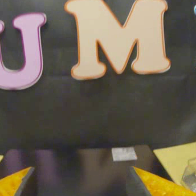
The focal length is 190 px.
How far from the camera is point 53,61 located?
0.621 meters

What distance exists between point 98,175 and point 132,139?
46.1 centimetres

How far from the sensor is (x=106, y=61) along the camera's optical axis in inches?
25.28

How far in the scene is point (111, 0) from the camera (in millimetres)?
569

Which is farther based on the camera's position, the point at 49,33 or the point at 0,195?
the point at 49,33

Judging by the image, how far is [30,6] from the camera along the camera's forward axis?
0.544m

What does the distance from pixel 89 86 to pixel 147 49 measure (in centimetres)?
26.3

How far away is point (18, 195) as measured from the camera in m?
0.090

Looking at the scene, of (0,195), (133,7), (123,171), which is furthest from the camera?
(133,7)

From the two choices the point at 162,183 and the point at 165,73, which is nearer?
the point at 162,183

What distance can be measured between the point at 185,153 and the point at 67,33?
69.1 cm

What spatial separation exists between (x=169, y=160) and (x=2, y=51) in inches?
30.28

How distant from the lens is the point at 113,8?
57.9 centimetres

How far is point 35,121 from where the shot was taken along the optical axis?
0.685 meters

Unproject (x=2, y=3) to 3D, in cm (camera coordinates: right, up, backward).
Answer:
(-33.3, 38.9, -52.5)

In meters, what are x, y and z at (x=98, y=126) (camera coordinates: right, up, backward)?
(0.004, -0.128, -0.719)

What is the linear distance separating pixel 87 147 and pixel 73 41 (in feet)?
1.563

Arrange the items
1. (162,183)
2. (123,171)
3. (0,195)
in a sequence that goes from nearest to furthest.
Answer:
(0,195) < (162,183) < (123,171)

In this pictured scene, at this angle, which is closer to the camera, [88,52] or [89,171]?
[89,171]

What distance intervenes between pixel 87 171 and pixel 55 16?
0.547 metres

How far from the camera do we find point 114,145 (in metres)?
0.753

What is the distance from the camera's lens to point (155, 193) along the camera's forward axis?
9.8 centimetres

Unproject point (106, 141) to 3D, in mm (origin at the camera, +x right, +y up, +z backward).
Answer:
(35, -204, -742)
